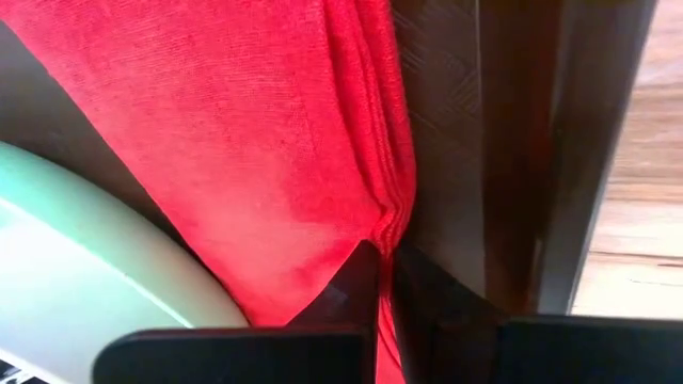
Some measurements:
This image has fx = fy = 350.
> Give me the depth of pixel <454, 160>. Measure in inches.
3.5 in.
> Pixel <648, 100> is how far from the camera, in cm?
6.8 cm.
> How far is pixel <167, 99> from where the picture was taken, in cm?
10.6 cm.
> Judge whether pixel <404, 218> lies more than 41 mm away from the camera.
Yes.
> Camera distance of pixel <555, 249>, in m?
0.097 m.
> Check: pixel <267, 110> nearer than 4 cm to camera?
No.
